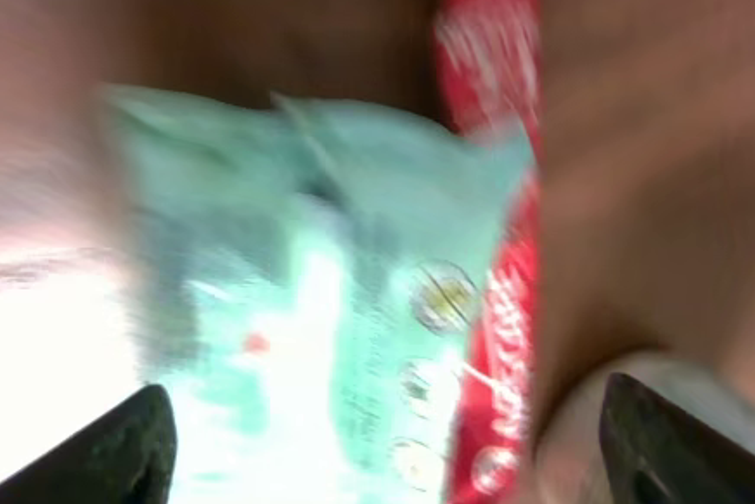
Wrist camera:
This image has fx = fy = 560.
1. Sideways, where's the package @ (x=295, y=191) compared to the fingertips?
1.8 centimetres left.
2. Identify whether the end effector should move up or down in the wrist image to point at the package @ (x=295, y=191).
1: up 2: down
1
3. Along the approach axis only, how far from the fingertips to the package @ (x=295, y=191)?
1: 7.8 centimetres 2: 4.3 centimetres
2
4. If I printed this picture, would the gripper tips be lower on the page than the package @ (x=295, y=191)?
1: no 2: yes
2
